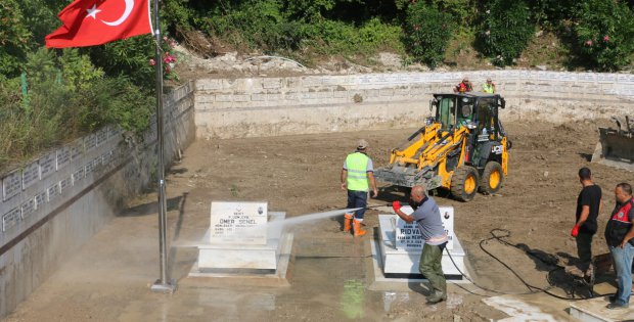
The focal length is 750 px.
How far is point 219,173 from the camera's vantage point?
18609 millimetres

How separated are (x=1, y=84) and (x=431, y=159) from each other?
27.4 feet

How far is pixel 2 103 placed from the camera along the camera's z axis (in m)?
12.1

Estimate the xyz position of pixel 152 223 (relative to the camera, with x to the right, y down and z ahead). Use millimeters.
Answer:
(-3086, 1173, 14039)

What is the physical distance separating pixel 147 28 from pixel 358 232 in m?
5.65

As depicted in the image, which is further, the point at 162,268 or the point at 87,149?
the point at 87,149

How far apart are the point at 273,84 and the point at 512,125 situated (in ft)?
28.2

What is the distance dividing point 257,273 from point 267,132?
13.6 m

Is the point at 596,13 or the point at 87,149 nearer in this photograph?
the point at 87,149

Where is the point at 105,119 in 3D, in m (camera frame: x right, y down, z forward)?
(-3.93, -0.78, 13.91)

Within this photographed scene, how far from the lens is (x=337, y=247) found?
12.8 metres

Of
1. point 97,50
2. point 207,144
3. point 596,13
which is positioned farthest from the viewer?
point 596,13

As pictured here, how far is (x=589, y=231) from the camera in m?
10.8

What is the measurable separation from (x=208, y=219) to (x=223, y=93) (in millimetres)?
9955

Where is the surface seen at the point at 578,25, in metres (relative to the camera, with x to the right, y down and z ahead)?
(10.80, -5.62, 30.86)

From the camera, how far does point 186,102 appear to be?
2228 cm

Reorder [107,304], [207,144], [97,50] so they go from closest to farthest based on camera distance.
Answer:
[107,304] < [97,50] < [207,144]

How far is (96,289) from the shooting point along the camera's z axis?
10500 mm

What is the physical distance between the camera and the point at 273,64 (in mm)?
27422

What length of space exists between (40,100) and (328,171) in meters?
8.53

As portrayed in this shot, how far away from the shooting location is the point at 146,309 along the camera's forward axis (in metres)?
9.82

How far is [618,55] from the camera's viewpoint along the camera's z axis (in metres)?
28.7
